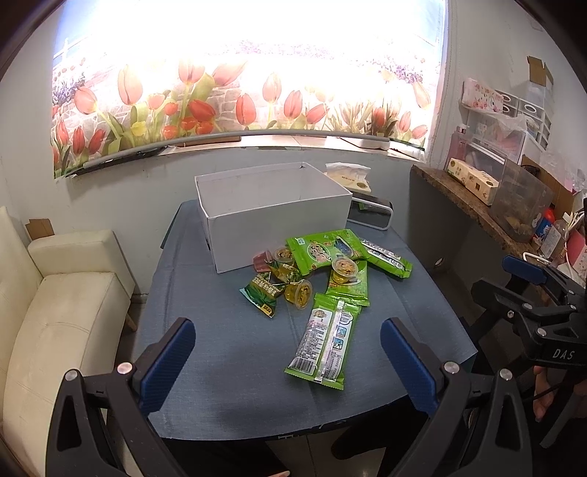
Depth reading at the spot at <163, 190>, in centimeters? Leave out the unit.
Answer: 66.8
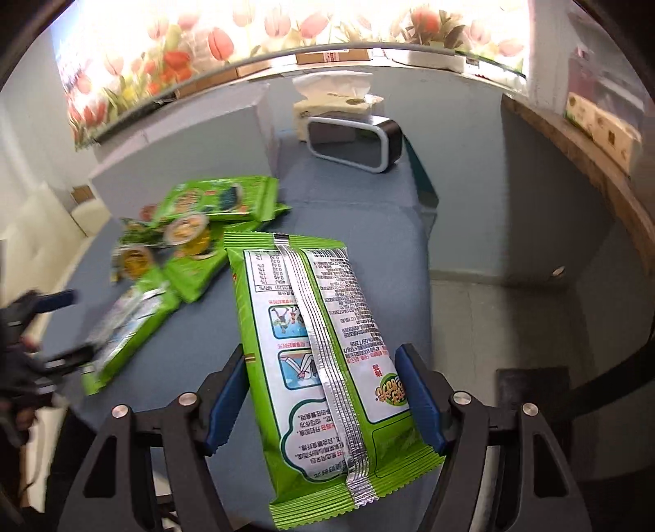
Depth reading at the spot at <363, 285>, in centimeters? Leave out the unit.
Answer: 21.1
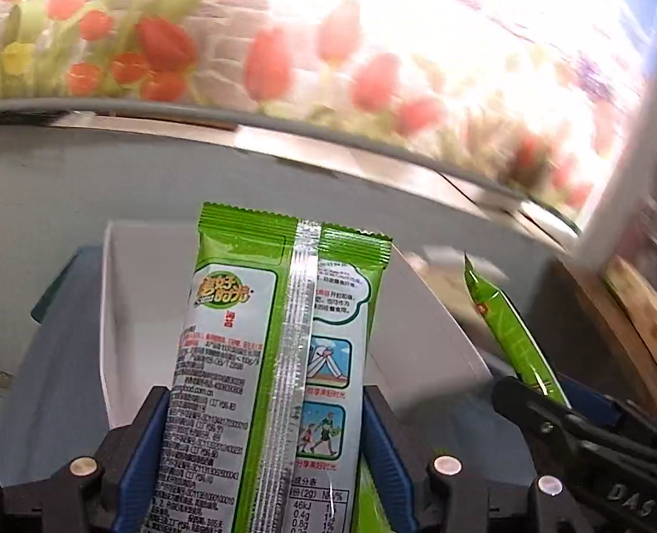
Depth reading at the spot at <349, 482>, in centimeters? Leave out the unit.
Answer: 9.0
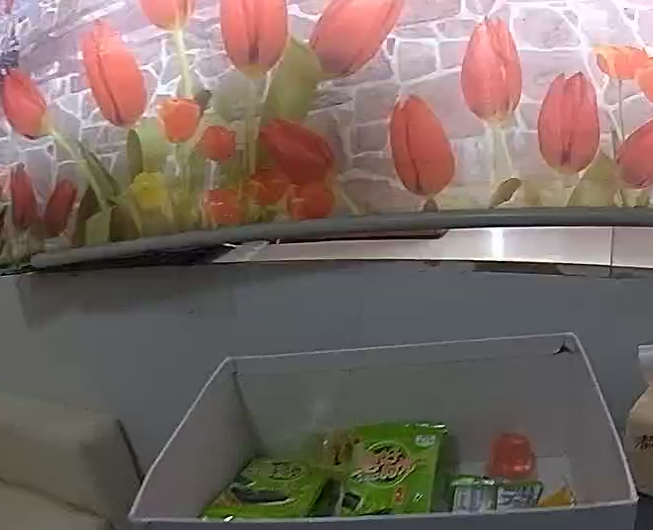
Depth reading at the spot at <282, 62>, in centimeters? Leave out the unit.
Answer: 60.4
